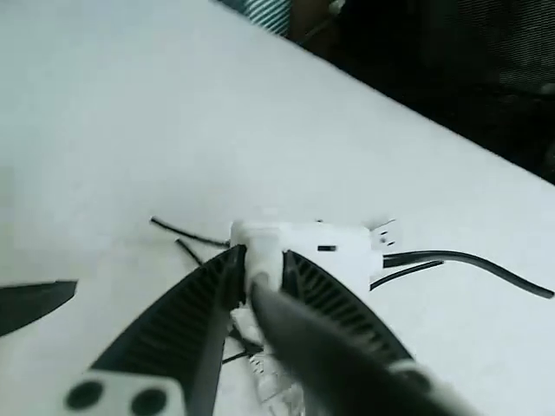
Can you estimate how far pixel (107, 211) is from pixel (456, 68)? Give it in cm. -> 52.0 cm
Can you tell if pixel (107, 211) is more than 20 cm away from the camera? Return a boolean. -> True
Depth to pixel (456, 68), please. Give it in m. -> 0.586 m
